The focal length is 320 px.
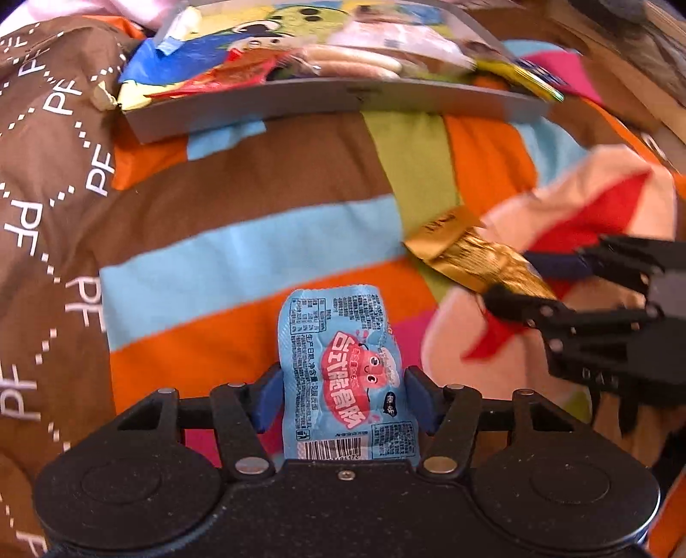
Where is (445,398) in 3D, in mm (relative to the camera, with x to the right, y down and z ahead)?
(34, 35, 103)

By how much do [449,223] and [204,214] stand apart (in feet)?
0.51

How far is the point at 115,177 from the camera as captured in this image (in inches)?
6.98

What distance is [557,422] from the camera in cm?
7.2

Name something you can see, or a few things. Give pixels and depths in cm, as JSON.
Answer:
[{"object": "gold packet", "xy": [471, 253], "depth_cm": 18.9}, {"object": "light blue snack packet", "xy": [343, 356], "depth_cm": 14.5}, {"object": "tray", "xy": [299, 102], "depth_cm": 18.9}]

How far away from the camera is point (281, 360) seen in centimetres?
14.4

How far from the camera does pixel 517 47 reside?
0.24m

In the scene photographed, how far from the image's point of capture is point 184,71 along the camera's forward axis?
0.677 feet

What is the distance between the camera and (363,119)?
20.8 cm

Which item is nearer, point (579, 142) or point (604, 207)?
point (604, 207)

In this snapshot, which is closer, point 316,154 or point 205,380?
point 205,380

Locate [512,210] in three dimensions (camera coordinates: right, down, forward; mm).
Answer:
(130, -67, 222)

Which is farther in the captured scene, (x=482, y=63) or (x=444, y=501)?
(x=482, y=63)

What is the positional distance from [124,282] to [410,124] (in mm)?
221

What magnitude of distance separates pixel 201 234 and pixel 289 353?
8.5 centimetres

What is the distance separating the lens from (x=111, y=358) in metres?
0.14

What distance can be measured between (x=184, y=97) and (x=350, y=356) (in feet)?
0.61

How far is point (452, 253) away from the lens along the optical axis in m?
0.19
